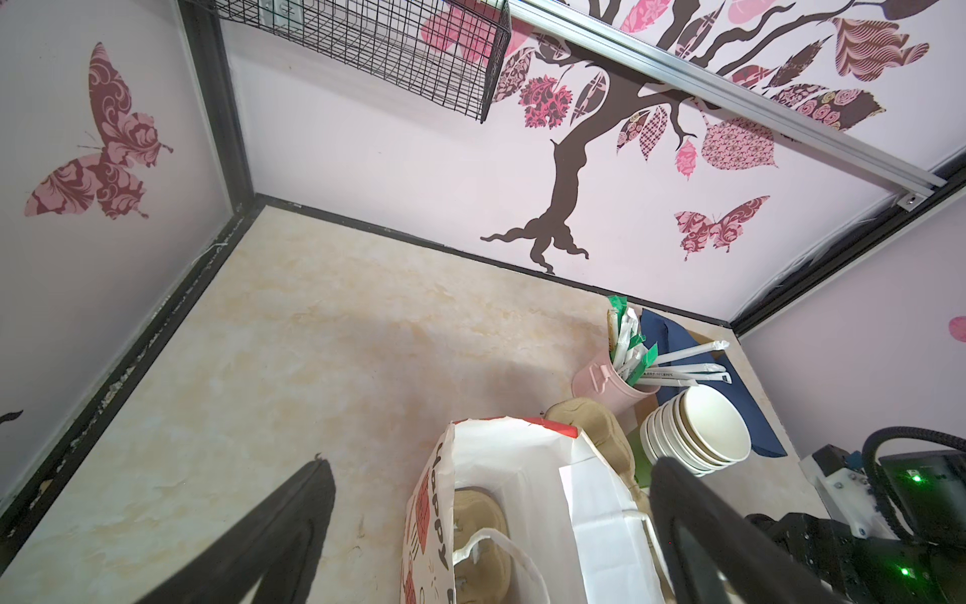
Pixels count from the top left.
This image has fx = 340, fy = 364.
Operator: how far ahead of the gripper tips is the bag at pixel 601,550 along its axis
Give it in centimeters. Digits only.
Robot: 7.4
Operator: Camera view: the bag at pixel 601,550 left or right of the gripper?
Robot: right
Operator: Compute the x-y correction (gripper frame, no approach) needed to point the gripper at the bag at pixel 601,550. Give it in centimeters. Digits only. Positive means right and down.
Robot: [8.2, 17.5]
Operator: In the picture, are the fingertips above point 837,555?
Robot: yes
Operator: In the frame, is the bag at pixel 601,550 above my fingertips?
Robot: no
